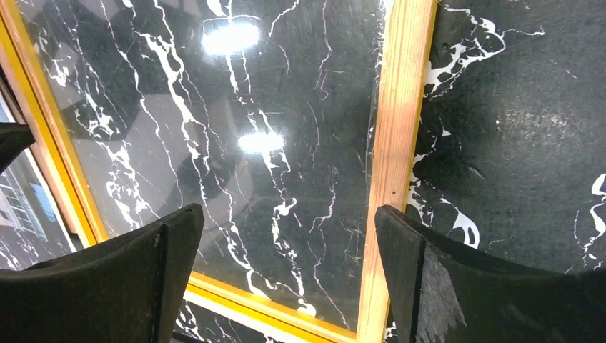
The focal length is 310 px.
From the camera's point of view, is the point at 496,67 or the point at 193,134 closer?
the point at 496,67

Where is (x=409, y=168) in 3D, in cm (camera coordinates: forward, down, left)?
(16.3, -0.3, -5.6)

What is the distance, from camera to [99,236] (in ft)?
1.162

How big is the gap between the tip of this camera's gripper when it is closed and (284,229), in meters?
0.083

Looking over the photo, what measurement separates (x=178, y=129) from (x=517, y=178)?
0.216 meters

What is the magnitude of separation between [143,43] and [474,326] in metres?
0.237

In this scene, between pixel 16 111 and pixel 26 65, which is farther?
pixel 16 111

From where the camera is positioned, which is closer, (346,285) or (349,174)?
(349,174)

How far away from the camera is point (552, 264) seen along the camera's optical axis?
0.514 ft

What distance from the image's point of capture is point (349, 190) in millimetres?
191

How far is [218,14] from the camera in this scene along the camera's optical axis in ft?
0.579

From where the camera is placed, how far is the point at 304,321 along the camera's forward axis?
261 millimetres

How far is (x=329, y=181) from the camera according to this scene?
0.195 m

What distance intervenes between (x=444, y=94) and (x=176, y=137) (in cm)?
18.6

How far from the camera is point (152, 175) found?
0.881 ft

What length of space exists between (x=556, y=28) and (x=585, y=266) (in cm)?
11.5

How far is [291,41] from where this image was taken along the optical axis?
165mm

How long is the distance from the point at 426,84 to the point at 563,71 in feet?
0.170

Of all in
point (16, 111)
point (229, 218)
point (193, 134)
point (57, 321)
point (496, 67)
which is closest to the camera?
point (57, 321)

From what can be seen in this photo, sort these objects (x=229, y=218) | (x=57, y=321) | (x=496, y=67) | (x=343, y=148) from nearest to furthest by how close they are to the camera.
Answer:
(x=57, y=321), (x=496, y=67), (x=343, y=148), (x=229, y=218)

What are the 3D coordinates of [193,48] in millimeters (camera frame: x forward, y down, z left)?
(194, -79, 69)

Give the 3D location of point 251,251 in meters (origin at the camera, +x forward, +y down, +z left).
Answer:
(0.256, 0.063, 0.043)

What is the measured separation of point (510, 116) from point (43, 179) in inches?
17.51

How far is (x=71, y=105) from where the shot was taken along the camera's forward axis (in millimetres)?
274

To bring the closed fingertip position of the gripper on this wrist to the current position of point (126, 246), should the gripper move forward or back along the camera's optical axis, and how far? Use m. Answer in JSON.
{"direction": "back", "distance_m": 0.058}

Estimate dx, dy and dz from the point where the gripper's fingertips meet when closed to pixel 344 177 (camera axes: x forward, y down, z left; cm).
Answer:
(3.9, -1.6, -3.3)

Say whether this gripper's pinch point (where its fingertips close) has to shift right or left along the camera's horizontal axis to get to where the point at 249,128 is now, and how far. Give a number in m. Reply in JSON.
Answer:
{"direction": "left", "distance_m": 0.027}
